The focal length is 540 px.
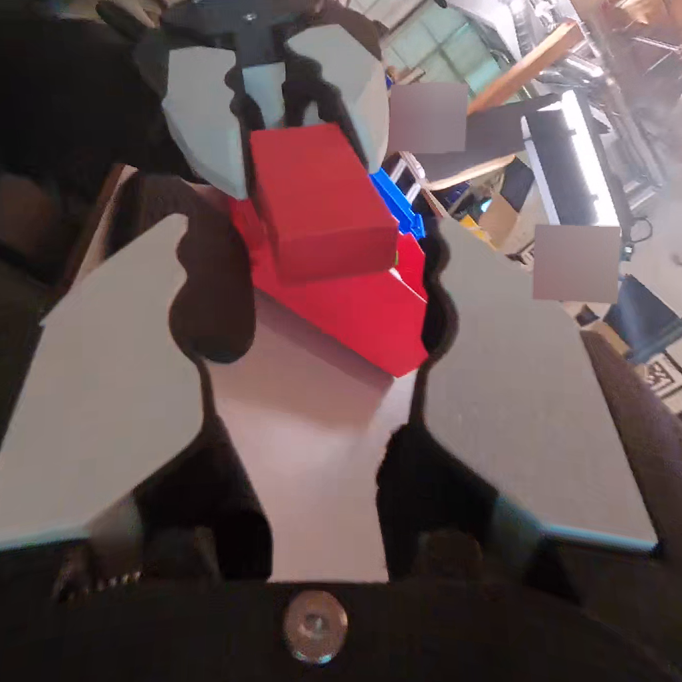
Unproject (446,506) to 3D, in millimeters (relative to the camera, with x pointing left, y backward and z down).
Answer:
(-14, -77, 21)

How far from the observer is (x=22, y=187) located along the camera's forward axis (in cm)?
38.9

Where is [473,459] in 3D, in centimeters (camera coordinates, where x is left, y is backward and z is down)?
(-1.7, -7.4, 1.4)

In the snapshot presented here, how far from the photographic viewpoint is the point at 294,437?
411 mm

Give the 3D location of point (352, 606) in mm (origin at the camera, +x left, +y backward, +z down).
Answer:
(-1, -57, 24)

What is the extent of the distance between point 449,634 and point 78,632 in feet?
0.111

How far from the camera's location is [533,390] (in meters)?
0.084

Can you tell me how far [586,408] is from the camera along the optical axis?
0.268 ft

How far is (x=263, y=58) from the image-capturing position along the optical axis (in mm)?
218

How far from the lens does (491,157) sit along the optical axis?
125.7 centimetres

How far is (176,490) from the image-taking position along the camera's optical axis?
7.2 centimetres

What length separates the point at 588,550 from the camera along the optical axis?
0.067 meters

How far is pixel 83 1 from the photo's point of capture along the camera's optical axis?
0.857 m
